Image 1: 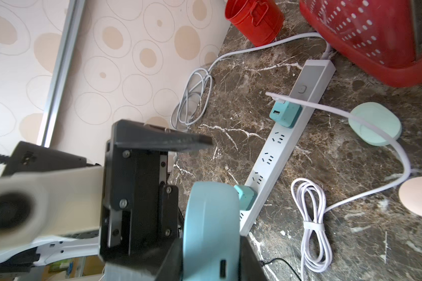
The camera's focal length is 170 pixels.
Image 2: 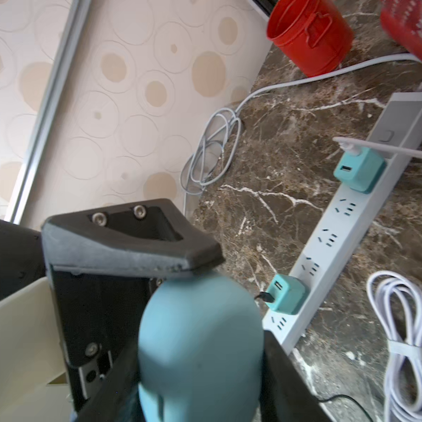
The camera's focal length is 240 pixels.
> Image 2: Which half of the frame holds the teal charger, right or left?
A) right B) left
A
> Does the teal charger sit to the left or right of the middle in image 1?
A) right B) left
A
